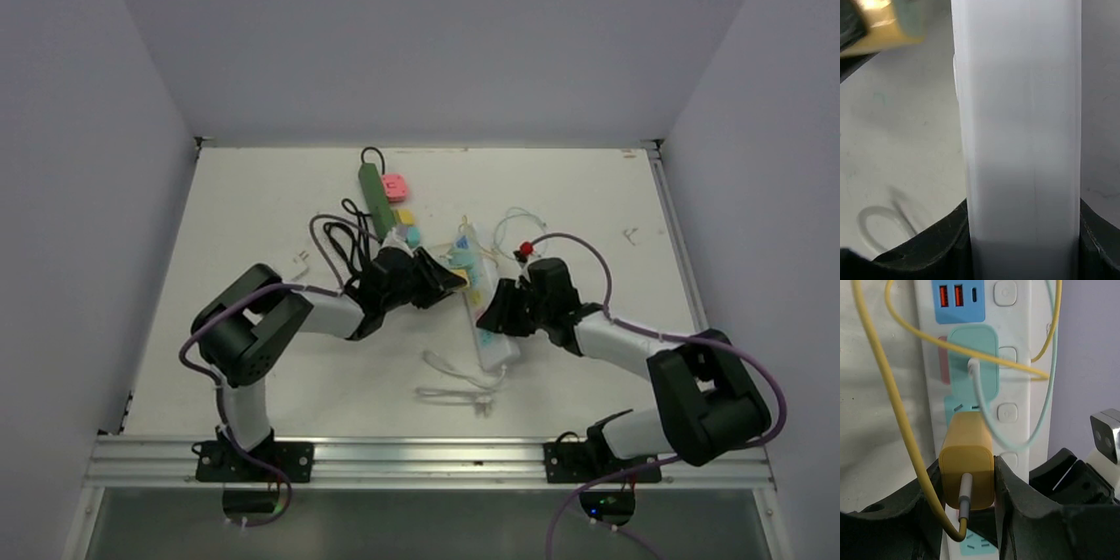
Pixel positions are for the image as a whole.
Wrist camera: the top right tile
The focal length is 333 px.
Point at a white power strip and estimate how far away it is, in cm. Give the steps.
Position in the image: (1022, 99)
Opposite edges: (963, 150), (1079, 150)
Apparent size = 1079 − 963 = 116 px
Physical size ≈ 2.9 cm
Depth = focal length × physical size ÷ apparent size = 333 × 2.9 ÷ 116 = 8.3 cm
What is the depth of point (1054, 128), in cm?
8.1
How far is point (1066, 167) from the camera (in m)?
0.08
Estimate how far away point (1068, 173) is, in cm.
8.4
